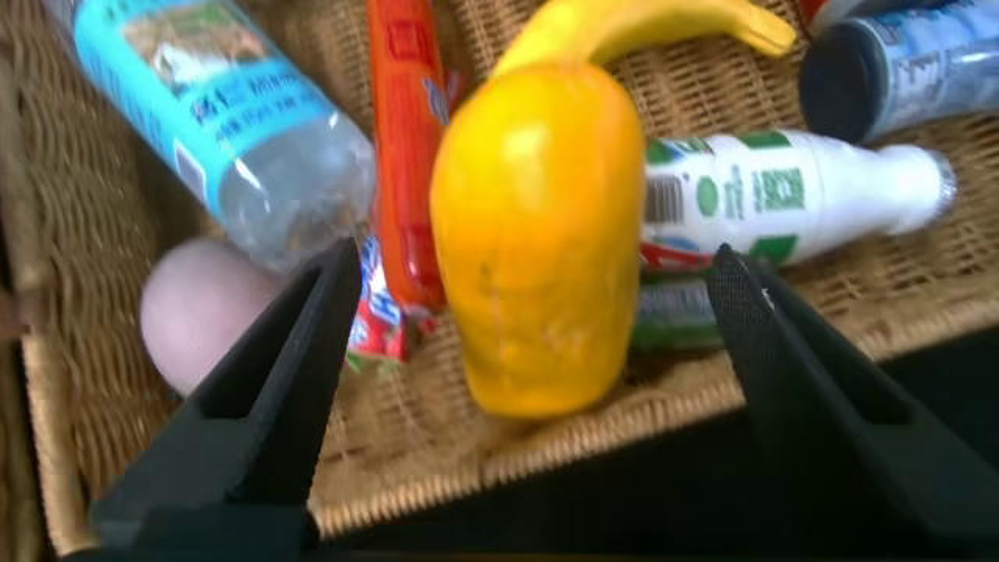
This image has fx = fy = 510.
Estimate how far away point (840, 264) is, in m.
0.22
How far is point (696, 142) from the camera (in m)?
0.18
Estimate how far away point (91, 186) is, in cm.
20.1
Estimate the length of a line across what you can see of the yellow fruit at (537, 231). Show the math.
True span ≈ 9.7 cm
Edges: (537, 66), (537, 416)
Apparent span = 416 - 66 = 350 px
